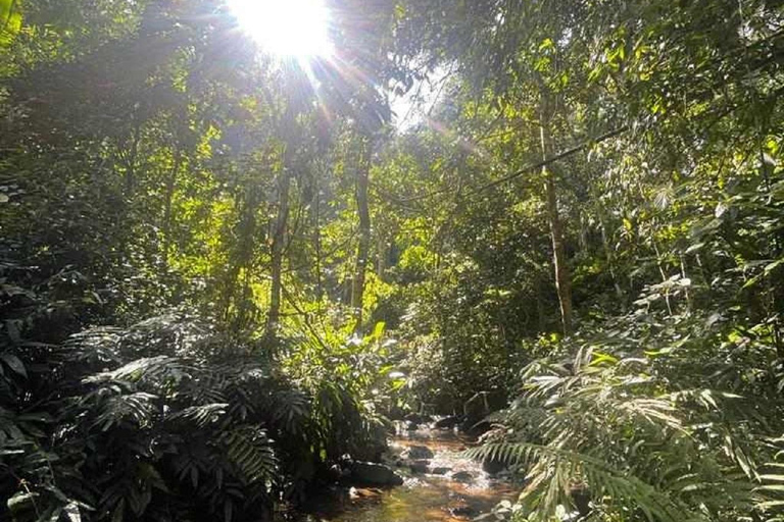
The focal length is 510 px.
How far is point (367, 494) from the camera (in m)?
4.832
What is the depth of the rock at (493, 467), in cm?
589.1
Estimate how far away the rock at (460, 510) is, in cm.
448.8
